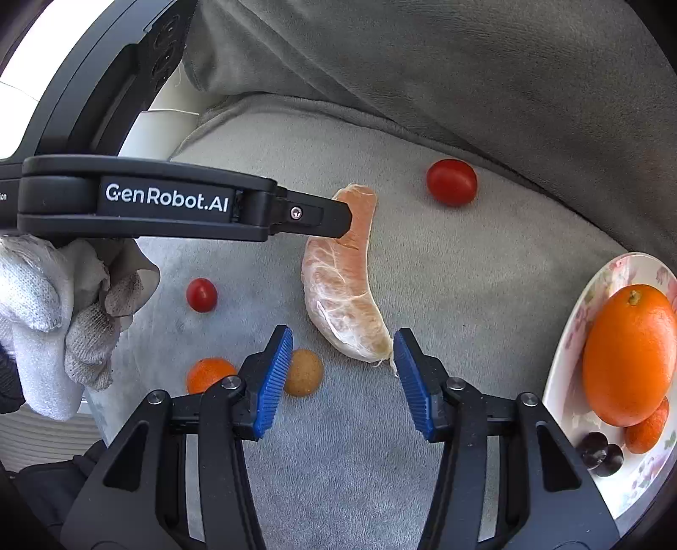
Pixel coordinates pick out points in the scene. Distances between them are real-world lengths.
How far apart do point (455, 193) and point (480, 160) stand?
0.050 m

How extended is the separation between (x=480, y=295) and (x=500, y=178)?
8.9 cm

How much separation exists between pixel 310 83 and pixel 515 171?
18.9 cm

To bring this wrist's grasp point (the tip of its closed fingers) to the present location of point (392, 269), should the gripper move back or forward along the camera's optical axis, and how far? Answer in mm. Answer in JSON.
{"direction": "forward", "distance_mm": 23}

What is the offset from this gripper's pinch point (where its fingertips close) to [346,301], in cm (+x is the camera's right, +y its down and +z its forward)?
(0.2, -1.9, 0.7)

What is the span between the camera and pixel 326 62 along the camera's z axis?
152 millimetres

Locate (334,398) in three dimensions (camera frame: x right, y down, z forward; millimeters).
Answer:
(-3, 73, 133)

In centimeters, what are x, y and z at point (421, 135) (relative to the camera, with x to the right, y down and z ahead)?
(6.4, -10.3, 17.9)

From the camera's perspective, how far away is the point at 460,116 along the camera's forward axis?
13.8 cm

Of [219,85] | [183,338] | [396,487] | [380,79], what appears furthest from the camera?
[219,85]

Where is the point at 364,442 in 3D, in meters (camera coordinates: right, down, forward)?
(0.013, 0.096, 0.119)

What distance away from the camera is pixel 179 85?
0.236m

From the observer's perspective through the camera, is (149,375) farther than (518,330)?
Yes

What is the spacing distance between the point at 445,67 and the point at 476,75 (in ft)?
0.064

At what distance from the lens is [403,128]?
0.186 metres

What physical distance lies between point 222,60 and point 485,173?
0.287 meters

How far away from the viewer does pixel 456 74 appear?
0.353 feet

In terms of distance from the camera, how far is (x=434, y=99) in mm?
139

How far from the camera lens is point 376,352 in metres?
0.127

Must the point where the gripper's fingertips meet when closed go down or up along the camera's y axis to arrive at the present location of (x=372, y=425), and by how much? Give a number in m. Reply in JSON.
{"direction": "down", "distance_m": 0.049}

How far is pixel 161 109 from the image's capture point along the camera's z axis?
0.239m

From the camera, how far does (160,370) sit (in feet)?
0.551

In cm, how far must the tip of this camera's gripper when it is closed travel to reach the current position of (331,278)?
3.2

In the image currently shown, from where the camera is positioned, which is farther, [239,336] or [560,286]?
[239,336]

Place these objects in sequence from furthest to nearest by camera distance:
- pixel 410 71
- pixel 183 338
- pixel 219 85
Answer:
1. pixel 219 85
2. pixel 183 338
3. pixel 410 71

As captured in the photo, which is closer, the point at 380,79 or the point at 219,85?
the point at 380,79

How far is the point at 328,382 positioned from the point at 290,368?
2.5 cm
